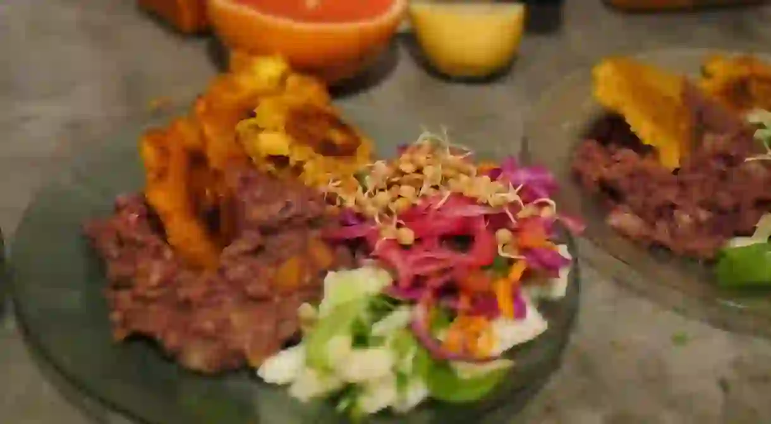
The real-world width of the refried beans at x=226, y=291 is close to 10 cm.
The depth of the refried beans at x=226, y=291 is 58 cm.
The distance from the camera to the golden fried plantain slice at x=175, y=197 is 59 cm.
